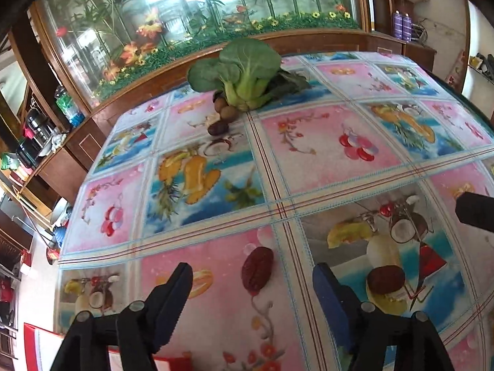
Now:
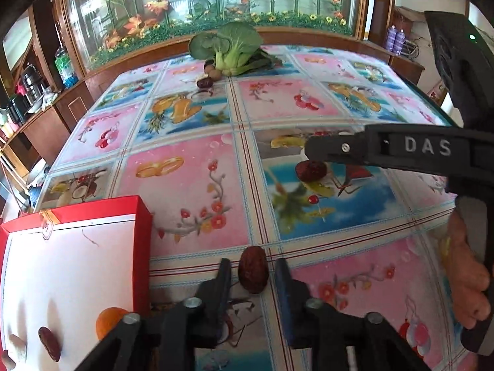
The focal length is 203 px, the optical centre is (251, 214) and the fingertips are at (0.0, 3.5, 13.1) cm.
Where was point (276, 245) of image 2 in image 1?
out of view
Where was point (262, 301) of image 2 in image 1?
out of view
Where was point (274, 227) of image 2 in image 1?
[338, 369]
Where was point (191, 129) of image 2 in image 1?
[212, 216]
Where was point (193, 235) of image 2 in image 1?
out of view
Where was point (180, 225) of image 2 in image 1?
out of view
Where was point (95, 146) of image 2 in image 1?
[101, 232]
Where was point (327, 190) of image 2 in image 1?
[399, 304]
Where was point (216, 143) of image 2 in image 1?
[251, 246]
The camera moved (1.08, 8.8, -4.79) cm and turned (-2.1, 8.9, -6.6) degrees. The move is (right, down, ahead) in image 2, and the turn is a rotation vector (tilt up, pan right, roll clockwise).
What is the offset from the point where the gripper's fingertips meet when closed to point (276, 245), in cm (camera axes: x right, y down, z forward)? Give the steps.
Match in image 1: out of view, so can't triangulate
Estimated depth ≈ 14.0 cm
Right of the camera = (x - centre x) · depth / focal length = (276 - 251) · 14.0 / 203 = 1.7 cm
Down from the camera = (y - centre y) · depth / focal length = (245 - 214) · 14.0 / 203 = 2.1 cm
From the fingertips = (right, down, depth) - fingertips = (1.7, 2.1, 14.0) - (0.0, 3.5, 13.1) = (1.7, -1.4, 0.9) cm
Between the fingers? maybe
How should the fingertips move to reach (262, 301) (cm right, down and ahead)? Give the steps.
Match in image 1: out of view, so can't triangulate
Estimated depth ≈ 12.1 cm
Right of the camera ≈ 0.7 cm
Down from the camera ≈ 5.5 cm
From the fingertips = (right, down, depth) - fingertips = (0.7, 5.5, 12.1) - (0.0, 3.5, 13.1) = (0.7, 2.0, -1.0) cm
Between the fingers? maybe
